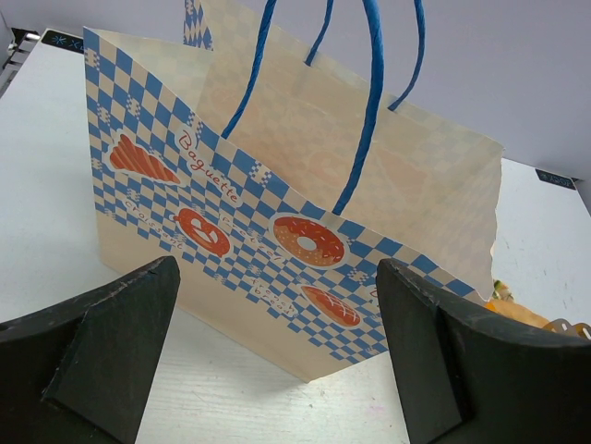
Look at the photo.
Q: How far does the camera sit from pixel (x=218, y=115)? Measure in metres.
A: 0.32 m
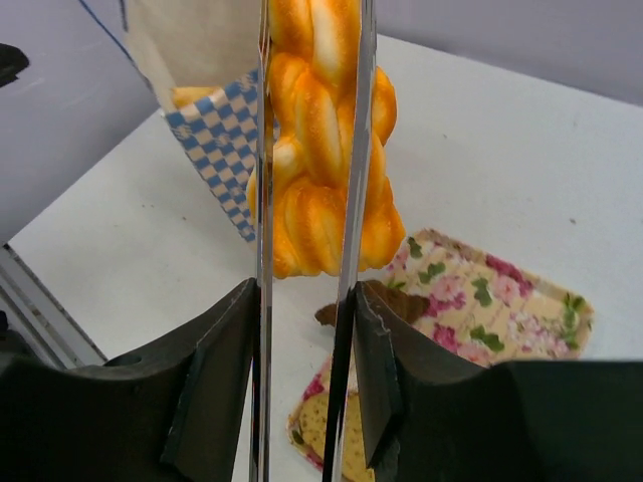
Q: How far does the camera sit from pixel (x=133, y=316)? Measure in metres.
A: 0.54 m
